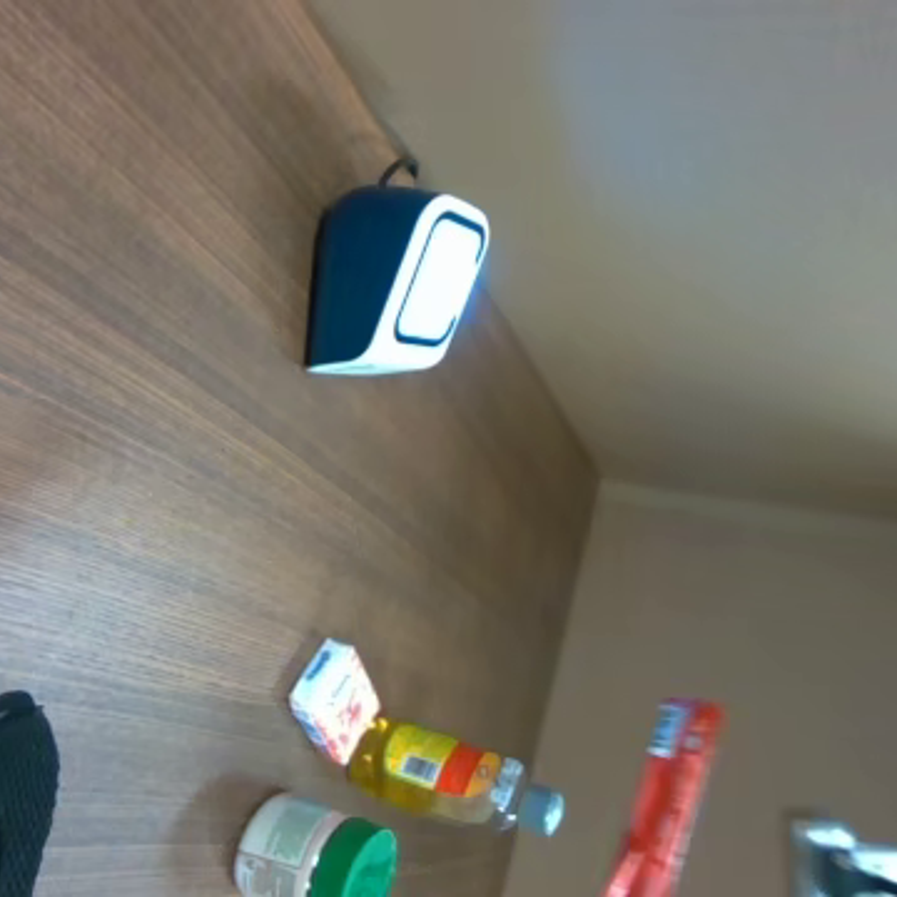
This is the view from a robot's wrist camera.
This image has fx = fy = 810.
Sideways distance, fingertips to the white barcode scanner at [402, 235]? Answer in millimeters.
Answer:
63 millimeters left
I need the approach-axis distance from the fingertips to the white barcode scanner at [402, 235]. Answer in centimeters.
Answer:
39.9 centimeters
